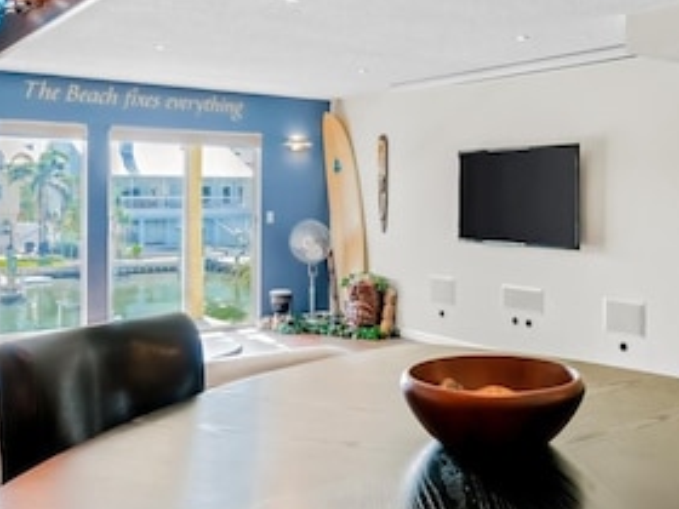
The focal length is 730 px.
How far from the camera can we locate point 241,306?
26.7 feet

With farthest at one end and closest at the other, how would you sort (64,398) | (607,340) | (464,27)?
(607,340), (464,27), (64,398)

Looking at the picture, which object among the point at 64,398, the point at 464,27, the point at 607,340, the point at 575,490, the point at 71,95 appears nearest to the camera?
the point at 575,490

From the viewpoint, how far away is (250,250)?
26.5ft

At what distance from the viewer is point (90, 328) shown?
5.52ft

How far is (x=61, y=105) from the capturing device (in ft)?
23.1

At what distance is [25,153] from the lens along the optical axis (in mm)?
7121

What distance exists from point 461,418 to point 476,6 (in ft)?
10.4

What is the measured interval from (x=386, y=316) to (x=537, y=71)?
9.47ft

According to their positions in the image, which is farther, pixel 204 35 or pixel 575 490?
pixel 204 35

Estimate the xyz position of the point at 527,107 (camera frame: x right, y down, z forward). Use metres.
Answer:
(1.57, -1.22, 5.85)

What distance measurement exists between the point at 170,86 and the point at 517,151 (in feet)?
11.7

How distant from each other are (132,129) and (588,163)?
14.3ft

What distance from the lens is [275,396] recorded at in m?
1.65

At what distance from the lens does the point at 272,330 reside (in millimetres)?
7724

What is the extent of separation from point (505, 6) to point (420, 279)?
373 cm

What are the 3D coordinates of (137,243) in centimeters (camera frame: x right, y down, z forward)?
(-193, -13, 757)

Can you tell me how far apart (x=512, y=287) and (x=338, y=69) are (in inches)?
92.6

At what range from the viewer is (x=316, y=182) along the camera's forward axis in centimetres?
829

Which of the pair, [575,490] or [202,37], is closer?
[575,490]

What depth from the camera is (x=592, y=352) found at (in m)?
5.43

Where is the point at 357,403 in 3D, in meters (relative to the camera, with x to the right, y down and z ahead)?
(0.05, 0.30, 1.55)
